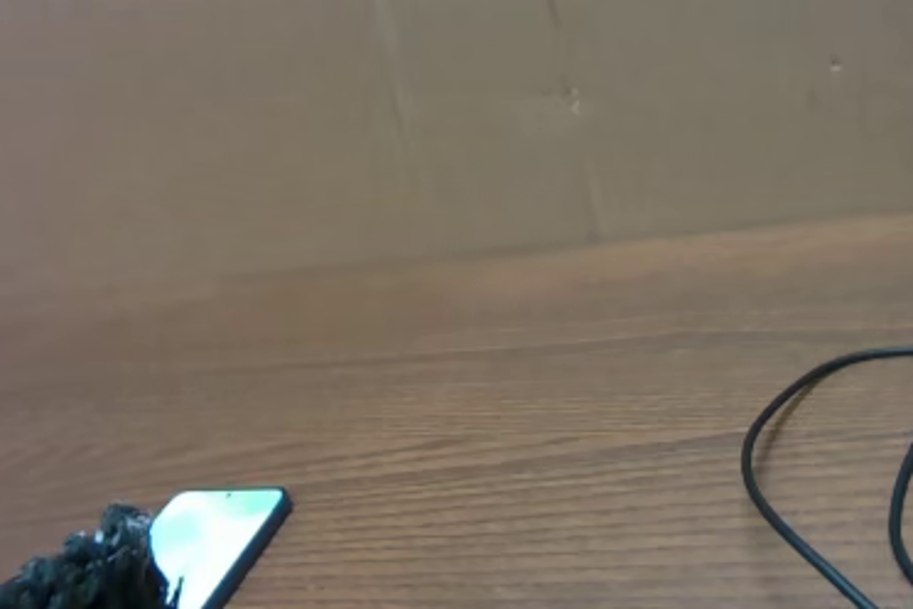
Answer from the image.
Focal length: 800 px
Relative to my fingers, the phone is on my left.
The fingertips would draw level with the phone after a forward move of 243 mm.
